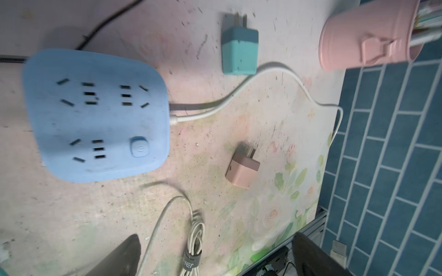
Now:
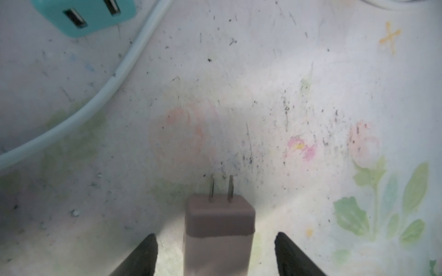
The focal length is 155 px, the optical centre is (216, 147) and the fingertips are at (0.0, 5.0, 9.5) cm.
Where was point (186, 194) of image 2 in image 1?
[234, 151]
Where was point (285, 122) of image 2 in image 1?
[272, 134]
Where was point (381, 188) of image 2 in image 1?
[291, 173]
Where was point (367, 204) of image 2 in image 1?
[285, 178]
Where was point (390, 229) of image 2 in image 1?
[288, 191]
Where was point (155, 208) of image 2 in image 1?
[222, 153]
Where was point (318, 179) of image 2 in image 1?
[274, 162]
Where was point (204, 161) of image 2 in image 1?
[244, 140]
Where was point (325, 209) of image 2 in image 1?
[272, 175]
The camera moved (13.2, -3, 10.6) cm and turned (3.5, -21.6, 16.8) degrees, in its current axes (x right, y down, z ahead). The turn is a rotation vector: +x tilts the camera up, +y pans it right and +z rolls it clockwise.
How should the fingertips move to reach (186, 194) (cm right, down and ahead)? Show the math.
Match in image 1: (234, 151)
Lens distortion: small
Corrected for the turn = (234, 151) rotated by (-3.5, 21.6, -16.8) degrees = (300, 146)
Parallax in x = 300 - 186 = 114 px
Pixels from centre = 300 - 216 = 84 px
Depth = (focal length * move right - pixels from centre * move ahead) / parallax = (155 * 13.2 - 84 * 10.6) / 114 = (2046 - 890.4) / 114 = 1155.6 / 114 = 10.1 cm
Right of the camera ~ -2.0 cm
Down from the camera ~ 2.9 cm
Offset = (right, down, depth) - fingertips = (-2.0, 2.9, 10.1) - (0.0, 5.0, 9.5) = (-2.0, -2.1, 0.6) cm
Between the fingers? no
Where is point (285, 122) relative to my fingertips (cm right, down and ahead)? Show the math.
Match in image 1: (272, 134)
Lens distortion: small
Corrected for the turn = (272, 134) rotated by (-3.5, 21.6, -16.8) degrees = (344, 112)
Parallax in x = 344 - 285 = 59 px
Pixels from centre = 344 - 216 = 128 px
Depth = (focal length * move right - pixels from centre * move ahead) / parallax = (155 * 13.2 - 128 * 10.6) / 59 = (2046 - 1356.8) / 59 = 689.2 / 59 = 11.7 cm
Right of the camera = (x - centre x) * depth / focal length = (285 - 216) * 11.7 / 155 = 5.2 cm
Down from the camera = (y - centre y) * depth / focal length = (122 - 147) * 11.7 / 155 = -1.9 cm
Offset = (right, down, depth) - fingertips = (5.2, -1.9, 11.7) - (0.0, 5.0, 9.5) = (5.2, -6.9, 2.2) cm
Between the fingers? no
